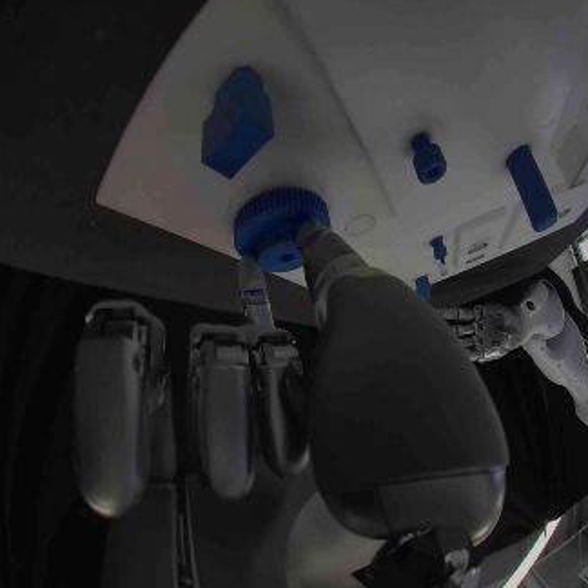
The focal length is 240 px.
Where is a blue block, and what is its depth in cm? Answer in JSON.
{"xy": [238, 127], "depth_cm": 5.9}
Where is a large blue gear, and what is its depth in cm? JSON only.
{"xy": [265, 227], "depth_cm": 12.9}
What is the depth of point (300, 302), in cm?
30.3
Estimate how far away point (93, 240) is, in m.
0.117
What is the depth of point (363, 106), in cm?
7.2
